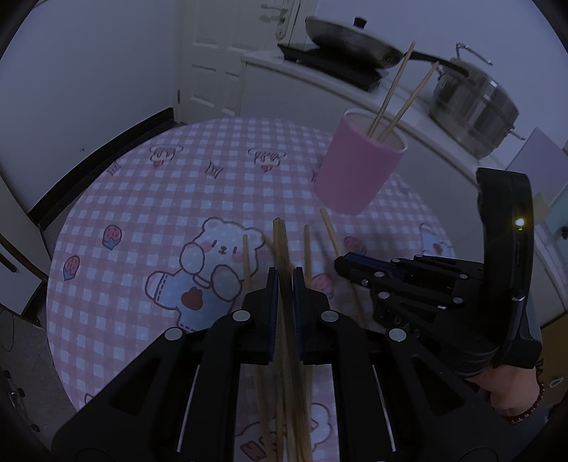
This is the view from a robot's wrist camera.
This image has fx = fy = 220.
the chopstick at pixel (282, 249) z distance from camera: 154 millimeters
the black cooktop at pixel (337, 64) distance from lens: 428 millimeters
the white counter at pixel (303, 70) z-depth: 436 millimeters
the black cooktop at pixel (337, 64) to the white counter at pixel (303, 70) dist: 88 millimeters
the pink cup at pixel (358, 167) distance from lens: 214 millimeters
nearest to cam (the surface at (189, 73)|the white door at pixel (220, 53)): The white door at pixel (220, 53)
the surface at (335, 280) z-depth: 214 millimeters
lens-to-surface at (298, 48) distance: 442 millimeters
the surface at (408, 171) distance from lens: 456 millimeters
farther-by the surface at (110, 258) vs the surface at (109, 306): 26 millimeters
